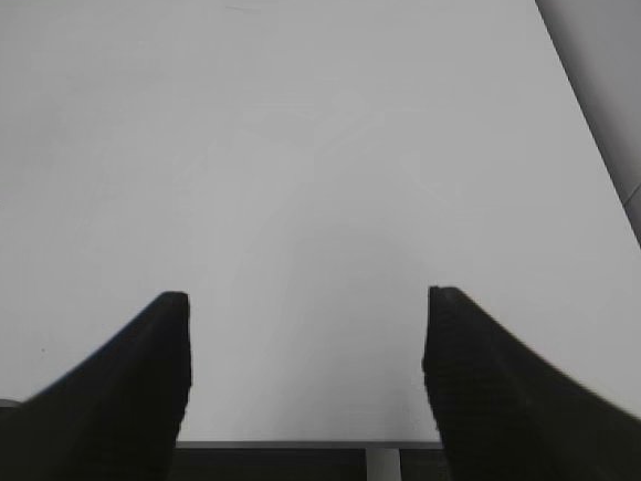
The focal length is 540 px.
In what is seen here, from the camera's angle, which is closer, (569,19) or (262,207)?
(262,207)

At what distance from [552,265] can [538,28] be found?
0.874ft

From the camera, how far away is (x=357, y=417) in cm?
30.5

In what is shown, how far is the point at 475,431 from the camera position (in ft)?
0.31

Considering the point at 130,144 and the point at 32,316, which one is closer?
the point at 32,316

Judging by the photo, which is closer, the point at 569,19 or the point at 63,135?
the point at 63,135

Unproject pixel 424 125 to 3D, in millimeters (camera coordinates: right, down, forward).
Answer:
(83, -92, 430)

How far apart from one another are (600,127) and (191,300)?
0.38m

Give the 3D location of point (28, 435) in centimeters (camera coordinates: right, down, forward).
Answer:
(-3.7, 2.4, 7.0)

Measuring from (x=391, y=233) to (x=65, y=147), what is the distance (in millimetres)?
239

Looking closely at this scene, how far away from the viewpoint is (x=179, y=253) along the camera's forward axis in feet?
1.14

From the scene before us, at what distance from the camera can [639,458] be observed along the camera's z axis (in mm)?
64

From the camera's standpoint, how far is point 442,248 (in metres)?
0.37

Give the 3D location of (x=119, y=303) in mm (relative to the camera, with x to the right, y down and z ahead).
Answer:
(-120, 37, 327)

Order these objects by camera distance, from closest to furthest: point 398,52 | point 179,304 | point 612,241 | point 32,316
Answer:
point 179,304, point 32,316, point 612,241, point 398,52

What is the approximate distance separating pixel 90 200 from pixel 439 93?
286mm

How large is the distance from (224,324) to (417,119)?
0.23 m

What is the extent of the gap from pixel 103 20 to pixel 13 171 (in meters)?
0.17

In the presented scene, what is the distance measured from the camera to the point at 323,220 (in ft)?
1.22

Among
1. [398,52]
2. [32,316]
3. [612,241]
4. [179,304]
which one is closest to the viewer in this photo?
[179,304]

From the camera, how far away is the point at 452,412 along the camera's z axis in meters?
0.10

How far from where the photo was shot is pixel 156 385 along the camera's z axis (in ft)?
0.31

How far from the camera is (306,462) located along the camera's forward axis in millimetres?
315
